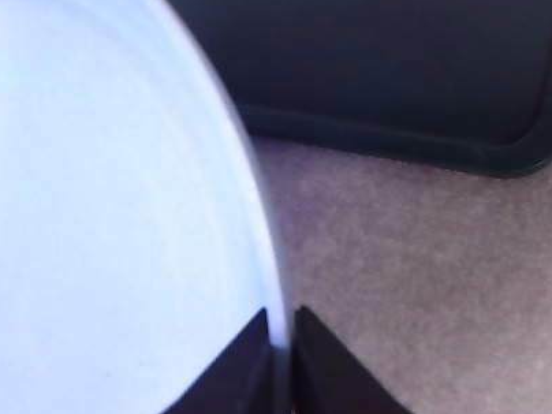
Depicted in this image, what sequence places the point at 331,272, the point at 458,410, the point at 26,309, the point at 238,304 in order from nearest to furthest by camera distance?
the point at 238,304 → the point at 26,309 → the point at 458,410 → the point at 331,272

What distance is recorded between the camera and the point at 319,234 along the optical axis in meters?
0.27

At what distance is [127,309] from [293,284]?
130 mm

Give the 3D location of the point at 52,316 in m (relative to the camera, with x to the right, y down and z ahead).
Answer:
(-0.058, 0.028, 0.162)

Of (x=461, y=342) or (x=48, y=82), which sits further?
(x=461, y=342)

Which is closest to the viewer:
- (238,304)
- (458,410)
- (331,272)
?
(238,304)

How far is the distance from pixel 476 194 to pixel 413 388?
8.1cm

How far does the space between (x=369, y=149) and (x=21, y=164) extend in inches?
5.87

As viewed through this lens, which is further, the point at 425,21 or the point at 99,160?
the point at 425,21

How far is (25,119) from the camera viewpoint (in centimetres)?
15.7

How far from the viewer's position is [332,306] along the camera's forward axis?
263 mm

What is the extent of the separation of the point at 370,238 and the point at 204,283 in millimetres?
139

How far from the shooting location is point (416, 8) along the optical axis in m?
0.27

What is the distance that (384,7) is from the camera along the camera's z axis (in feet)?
0.90

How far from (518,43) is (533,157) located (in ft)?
0.16

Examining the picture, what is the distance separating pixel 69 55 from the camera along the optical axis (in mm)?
143

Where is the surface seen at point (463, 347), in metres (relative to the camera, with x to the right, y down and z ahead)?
(0.073, 0.054, 0.241)

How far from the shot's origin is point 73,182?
152mm

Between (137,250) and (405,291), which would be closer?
(137,250)

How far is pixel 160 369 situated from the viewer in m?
0.14

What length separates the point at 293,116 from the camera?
28.0 cm

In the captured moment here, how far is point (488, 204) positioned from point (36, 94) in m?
0.17

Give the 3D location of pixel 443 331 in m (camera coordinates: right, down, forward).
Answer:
(0.066, 0.049, 0.245)
